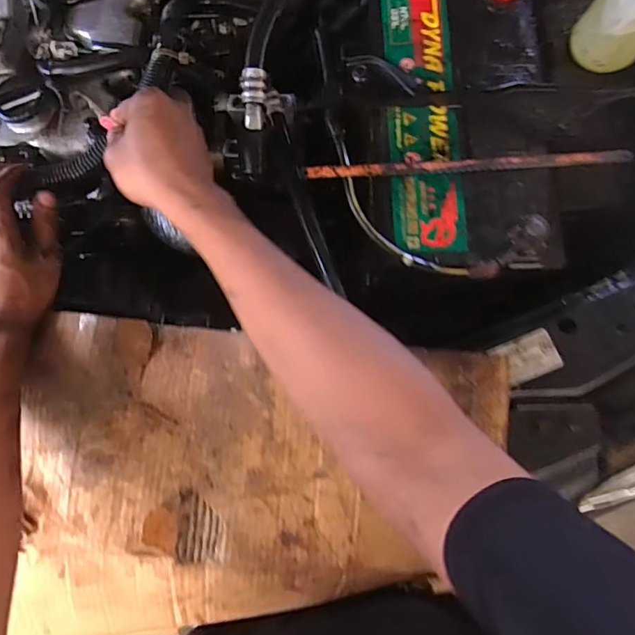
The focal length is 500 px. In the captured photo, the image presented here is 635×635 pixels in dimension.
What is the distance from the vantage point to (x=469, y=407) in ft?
1.504

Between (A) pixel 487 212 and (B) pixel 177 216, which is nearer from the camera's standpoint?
(B) pixel 177 216

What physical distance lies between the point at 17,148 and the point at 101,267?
15.8 cm

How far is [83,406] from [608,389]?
0.483 metres

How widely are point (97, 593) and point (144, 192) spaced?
1.167 feet

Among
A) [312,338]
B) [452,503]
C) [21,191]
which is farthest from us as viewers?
[21,191]

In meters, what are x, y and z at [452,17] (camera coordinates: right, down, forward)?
(0.139, -0.308, 0.474)

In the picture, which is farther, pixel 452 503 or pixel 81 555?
pixel 81 555

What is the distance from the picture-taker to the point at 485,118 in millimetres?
463

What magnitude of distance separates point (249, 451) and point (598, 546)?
0.278 m

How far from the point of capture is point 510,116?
18.30 inches

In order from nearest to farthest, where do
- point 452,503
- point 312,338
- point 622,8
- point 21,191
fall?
point 452,503
point 312,338
point 622,8
point 21,191

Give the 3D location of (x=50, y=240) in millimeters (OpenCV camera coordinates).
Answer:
(-251, -75, 462)

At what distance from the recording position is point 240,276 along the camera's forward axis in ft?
1.235

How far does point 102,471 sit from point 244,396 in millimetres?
136

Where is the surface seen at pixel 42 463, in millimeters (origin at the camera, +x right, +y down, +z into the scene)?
(-240, 123, 457)

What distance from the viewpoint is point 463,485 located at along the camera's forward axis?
1.030 feet

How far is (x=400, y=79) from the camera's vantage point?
46.4cm

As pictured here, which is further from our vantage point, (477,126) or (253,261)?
(477,126)

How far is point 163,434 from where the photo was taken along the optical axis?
0.463 m

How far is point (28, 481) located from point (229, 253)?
278 millimetres

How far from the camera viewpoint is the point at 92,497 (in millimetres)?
456

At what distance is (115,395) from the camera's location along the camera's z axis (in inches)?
17.92
